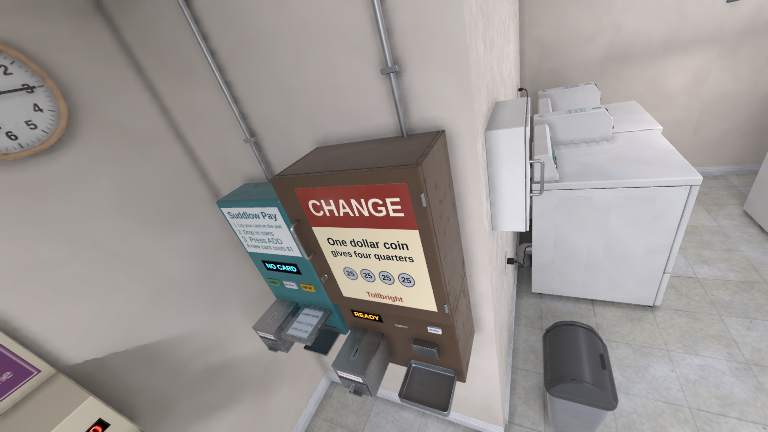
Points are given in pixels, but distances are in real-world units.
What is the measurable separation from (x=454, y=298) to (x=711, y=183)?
3407mm

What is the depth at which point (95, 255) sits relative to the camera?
896mm

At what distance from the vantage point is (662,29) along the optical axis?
2322 mm

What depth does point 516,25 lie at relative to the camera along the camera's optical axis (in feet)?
7.347

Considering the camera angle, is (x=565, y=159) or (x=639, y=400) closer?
(x=639, y=400)

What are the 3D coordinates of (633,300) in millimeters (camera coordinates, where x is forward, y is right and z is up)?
(1812, 1589, -538)

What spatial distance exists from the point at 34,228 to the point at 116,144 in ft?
1.056

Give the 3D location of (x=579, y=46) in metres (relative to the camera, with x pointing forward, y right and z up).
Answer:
(2.576, 1.770, 1.534)

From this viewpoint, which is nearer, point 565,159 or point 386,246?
point 386,246

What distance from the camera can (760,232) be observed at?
206.1cm

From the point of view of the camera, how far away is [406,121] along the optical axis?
2.358 feet

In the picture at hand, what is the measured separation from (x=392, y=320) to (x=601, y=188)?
1.388 meters

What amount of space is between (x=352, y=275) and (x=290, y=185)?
301 millimetres

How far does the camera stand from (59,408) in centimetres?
69.2

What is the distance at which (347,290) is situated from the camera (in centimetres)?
85.9

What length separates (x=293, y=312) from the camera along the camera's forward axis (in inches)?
45.83

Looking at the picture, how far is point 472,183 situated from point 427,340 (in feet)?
1.624

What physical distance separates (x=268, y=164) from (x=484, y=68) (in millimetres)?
754

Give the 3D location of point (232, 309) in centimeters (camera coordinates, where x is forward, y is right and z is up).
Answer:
(130.8, -69.6, -43.0)

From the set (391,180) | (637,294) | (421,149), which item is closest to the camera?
(391,180)

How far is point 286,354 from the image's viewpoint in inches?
62.90

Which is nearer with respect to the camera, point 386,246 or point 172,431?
point 386,246

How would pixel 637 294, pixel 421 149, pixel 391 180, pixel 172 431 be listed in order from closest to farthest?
pixel 391 180 < pixel 421 149 < pixel 172 431 < pixel 637 294
